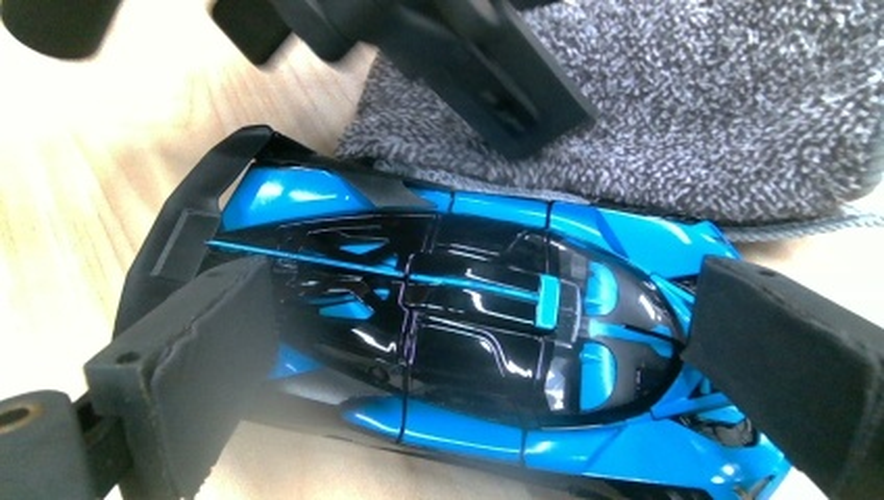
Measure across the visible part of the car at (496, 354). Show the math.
Actual size ≈ 6.1 cm
Edge pixels: (476, 461), (527, 199)
Apparent size = √((527 - 476)² + (461 - 199)²) = 267 px
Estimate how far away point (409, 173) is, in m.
0.126
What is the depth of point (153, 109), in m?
0.166
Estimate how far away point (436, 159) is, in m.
0.127
